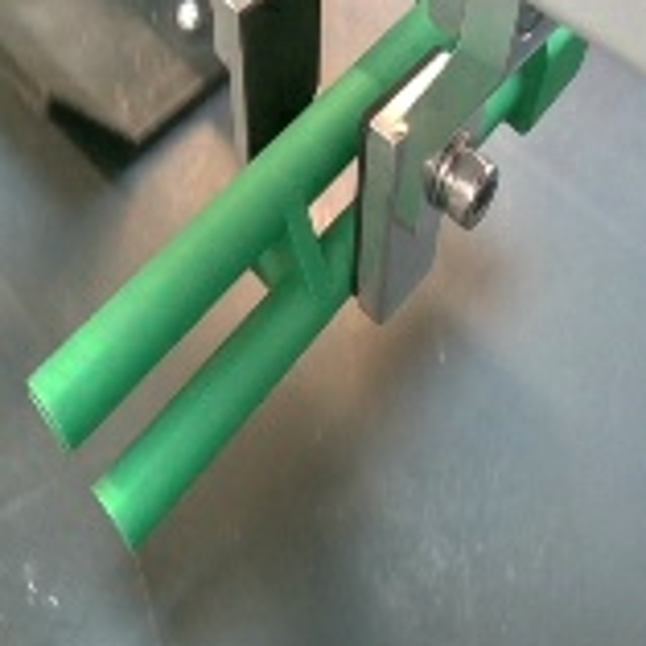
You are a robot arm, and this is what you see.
Camera-to-fixture @ (76,22) range?
(1) 14.4 cm
(2) 78.1 cm
(3) 44.4 cm
(4) 25.3 cm
4
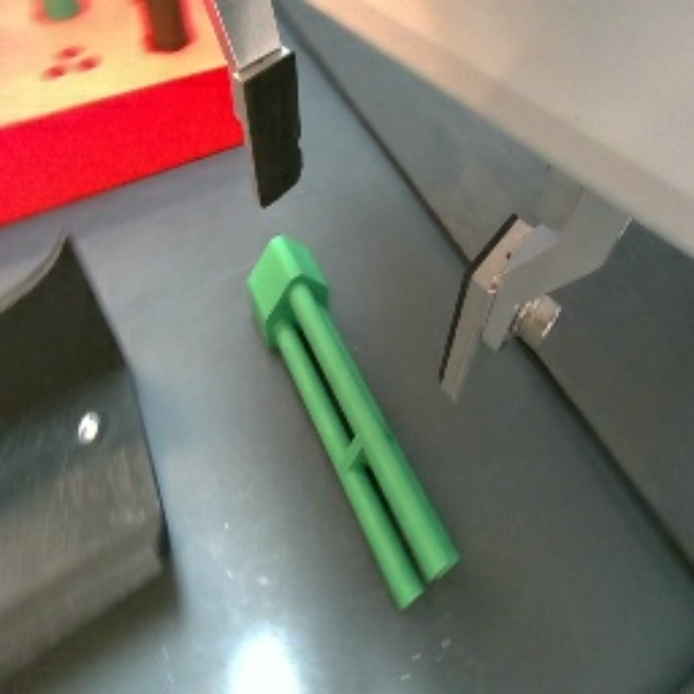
Camera-to-board @ (112,139) range?
(1) 15.0 cm
(2) 28.6 cm
2
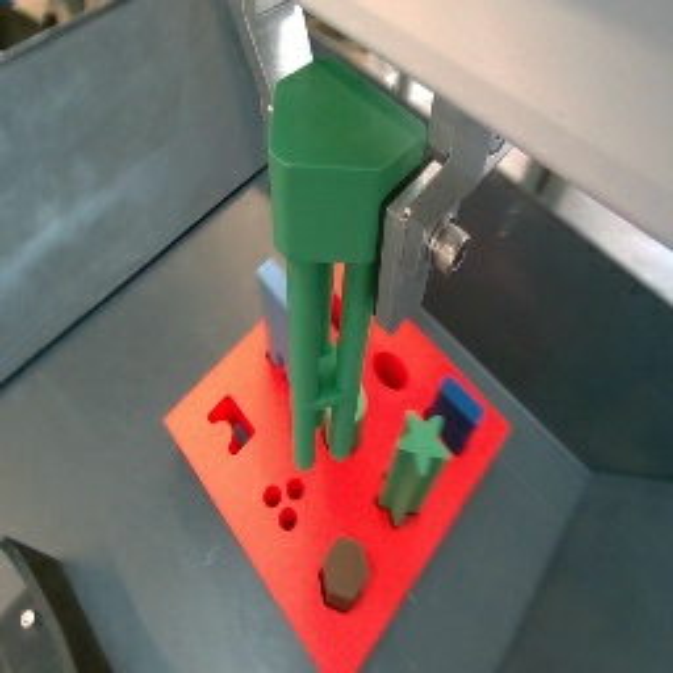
Camera-to-point (387,608) range?
(1) 17.6 cm
(2) 31.8 cm
2
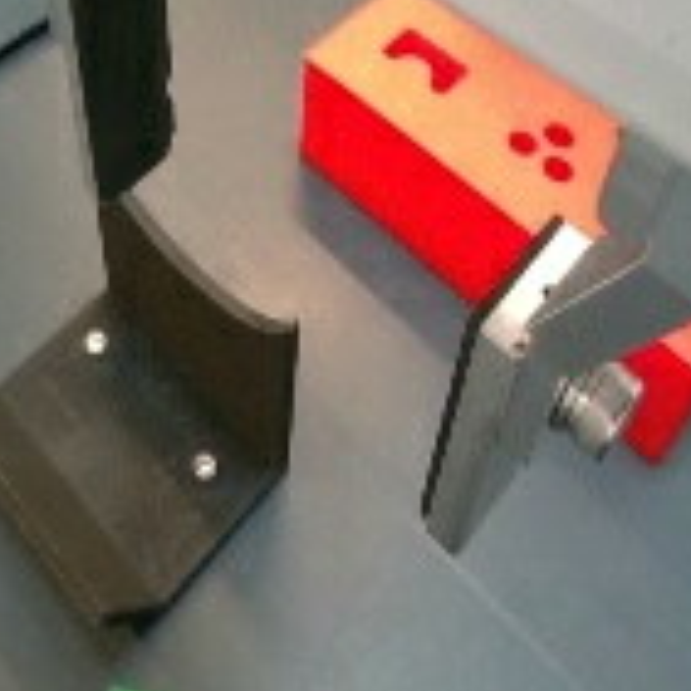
Camera-to-fixture @ (124,443) range?
(1) 33.3 cm
(2) 49.0 cm
(3) 22.7 cm
(4) 15.4 cm
1
